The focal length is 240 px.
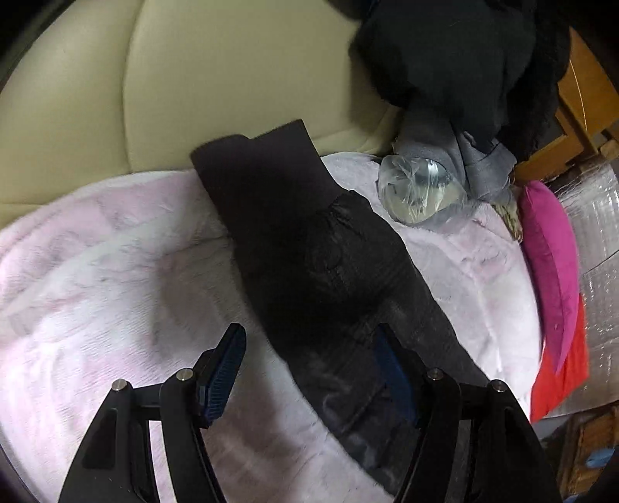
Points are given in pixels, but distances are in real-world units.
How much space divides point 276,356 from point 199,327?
47 mm

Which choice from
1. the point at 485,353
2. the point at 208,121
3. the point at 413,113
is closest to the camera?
the point at 208,121

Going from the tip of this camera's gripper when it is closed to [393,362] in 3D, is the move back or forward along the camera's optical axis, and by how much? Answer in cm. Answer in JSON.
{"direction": "back", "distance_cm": 4.8}

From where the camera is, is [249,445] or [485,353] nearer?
[249,445]

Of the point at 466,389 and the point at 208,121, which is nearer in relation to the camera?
the point at 466,389

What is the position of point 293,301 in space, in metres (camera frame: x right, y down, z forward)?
(-0.010, 0.022, 0.139)

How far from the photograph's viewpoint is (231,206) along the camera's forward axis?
138 mm

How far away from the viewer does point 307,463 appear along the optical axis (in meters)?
0.101

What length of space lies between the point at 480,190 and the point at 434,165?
0.225 feet

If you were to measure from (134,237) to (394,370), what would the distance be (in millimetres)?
137

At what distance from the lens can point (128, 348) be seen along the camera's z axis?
9.0cm

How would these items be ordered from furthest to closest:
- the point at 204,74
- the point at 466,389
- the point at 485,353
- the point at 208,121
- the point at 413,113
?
the point at 485,353, the point at 413,113, the point at 208,121, the point at 204,74, the point at 466,389

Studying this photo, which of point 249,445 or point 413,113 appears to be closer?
point 249,445

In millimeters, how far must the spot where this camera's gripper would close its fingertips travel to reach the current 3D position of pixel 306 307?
13

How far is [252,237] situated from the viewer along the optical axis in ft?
0.469

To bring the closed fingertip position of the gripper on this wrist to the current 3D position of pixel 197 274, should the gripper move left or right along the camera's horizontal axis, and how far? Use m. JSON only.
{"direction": "left", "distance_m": 0.064}

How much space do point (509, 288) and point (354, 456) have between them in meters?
0.422

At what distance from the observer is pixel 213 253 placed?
0.429 feet

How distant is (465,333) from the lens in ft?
0.775

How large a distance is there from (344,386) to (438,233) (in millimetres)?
248

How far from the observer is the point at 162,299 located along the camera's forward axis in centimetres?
10.7

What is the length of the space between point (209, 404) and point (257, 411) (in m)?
0.059

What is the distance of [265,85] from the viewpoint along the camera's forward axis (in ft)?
0.367

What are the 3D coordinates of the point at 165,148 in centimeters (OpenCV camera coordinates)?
(-8.5, -6.8, 10.6)

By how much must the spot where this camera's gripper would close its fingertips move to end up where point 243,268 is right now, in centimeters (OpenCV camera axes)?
(-4.0, -3.3, 0.8)

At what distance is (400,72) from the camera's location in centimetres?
13.0

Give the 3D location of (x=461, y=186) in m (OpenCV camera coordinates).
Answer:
(0.183, -0.096, 0.235)
